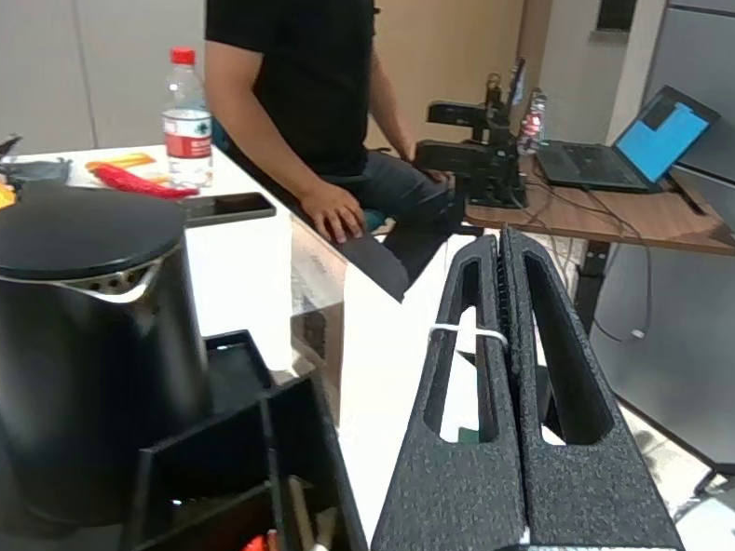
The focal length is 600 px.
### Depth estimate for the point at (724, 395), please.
1.4 m

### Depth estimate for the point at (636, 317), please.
1.6 m

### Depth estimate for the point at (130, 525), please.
0.3 m

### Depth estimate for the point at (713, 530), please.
1.1 m

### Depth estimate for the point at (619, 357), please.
1.7 m

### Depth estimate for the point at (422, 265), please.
1.5 m

